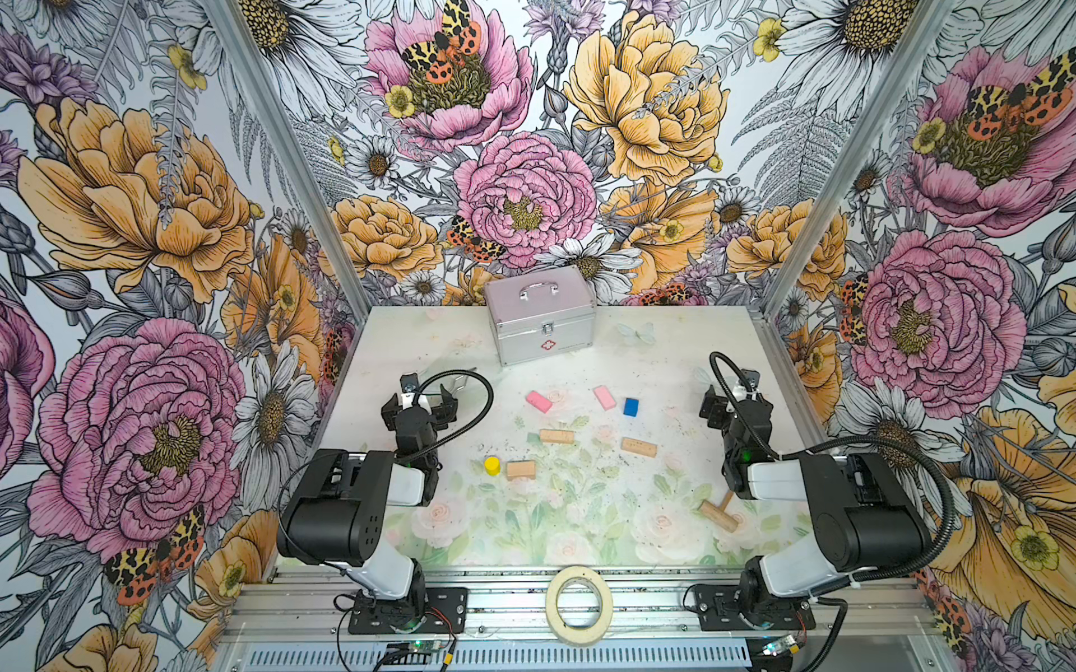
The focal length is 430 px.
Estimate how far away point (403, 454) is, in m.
0.727
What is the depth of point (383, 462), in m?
0.516
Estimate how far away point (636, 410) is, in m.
0.998
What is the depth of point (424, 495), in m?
0.703
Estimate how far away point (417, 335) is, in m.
1.161
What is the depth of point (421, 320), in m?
1.213
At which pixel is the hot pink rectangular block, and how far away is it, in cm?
(536, 400), 103.1 cm
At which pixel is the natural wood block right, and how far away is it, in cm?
(648, 448), 94.7 cm
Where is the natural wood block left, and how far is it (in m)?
(547, 435), 0.967 m
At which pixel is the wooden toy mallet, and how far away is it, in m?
(717, 514), 0.843 m
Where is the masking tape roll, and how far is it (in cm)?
(597, 628), 70.5 cm
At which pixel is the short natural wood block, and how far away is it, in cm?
(524, 469), 90.2 cm
